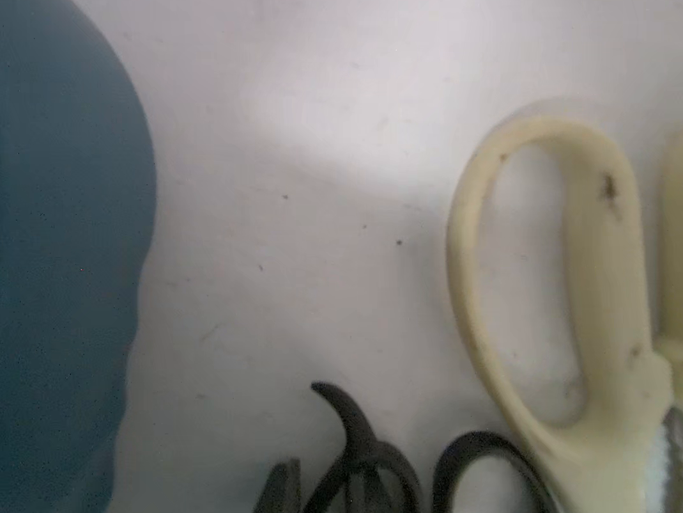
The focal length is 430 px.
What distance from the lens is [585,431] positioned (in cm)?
9.3

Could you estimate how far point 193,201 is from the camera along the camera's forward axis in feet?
0.277

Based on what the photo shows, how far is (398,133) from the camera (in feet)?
0.281

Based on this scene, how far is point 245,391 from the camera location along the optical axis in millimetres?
89

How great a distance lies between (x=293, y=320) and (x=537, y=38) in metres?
0.071

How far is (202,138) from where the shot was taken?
8.3 centimetres

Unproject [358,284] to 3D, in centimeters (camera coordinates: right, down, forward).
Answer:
(0.3, 0.5, 8.9)

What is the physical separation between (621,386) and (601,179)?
0.038m

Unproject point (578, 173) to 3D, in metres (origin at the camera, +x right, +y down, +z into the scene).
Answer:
(0.046, -0.015, 0.087)

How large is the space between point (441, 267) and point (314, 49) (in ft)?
0.157

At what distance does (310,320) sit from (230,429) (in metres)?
0.027

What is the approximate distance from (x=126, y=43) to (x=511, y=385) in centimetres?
10.1

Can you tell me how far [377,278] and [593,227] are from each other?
0.139 feet

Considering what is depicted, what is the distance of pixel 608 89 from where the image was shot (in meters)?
0.088

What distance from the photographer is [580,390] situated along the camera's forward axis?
0.095 metres

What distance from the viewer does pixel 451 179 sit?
88mm

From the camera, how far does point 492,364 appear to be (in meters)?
0.090

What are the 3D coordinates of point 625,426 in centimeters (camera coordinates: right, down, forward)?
(5.6, 3.1, 9.0)
